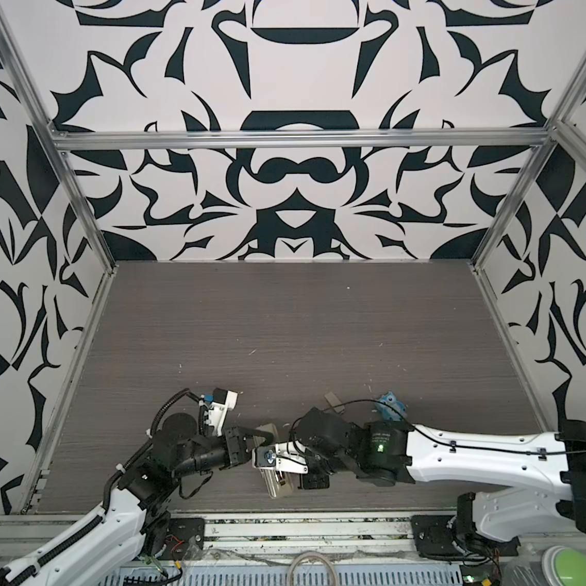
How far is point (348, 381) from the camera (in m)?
0.971
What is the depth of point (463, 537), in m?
0.661
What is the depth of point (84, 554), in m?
0.504
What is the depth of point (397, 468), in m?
0.530
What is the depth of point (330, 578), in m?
0.715
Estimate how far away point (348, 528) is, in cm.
77.0
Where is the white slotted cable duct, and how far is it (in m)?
(409, 576), 0.721 m
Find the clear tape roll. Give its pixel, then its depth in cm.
(336, 583), 69.4 cm
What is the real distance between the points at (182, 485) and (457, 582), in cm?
53.3
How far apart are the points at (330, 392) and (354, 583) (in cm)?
37.8
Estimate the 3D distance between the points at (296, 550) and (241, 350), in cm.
46.9
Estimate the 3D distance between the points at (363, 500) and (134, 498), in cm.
46.1
